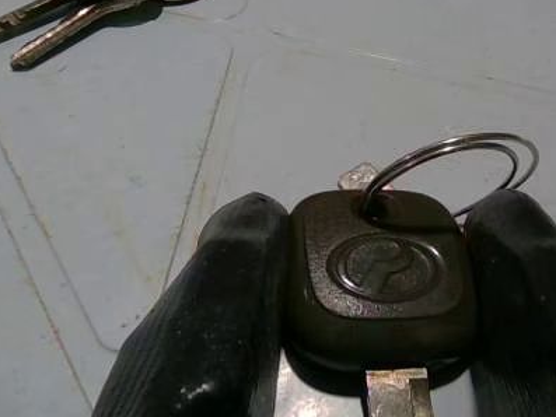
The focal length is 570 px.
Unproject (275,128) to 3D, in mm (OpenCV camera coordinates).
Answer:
(-1, -18, 128)

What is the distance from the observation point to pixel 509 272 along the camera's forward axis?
82 millimetres

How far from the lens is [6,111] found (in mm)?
129

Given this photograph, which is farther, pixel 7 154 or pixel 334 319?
pixel 7 154

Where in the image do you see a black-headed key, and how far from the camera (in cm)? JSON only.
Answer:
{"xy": [380, 274], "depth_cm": 9.3}

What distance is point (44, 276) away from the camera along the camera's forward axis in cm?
10.4

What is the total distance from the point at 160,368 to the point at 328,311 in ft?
0.109

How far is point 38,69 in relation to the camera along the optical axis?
13.8cm

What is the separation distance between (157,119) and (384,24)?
7.0cm

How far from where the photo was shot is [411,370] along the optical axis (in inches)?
3.58

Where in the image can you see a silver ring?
(454, 158)

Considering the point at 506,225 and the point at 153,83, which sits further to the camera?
the point at 153,83

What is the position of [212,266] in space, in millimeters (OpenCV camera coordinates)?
(-9, 8, 83)

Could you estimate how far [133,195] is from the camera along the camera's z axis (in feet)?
0.380

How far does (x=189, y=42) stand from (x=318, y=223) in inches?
2.71

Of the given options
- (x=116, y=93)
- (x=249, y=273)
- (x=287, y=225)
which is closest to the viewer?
(x=249, y=273)

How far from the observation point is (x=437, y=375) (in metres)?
0.095

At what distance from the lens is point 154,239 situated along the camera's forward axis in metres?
0.109

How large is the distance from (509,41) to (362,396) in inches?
4.43
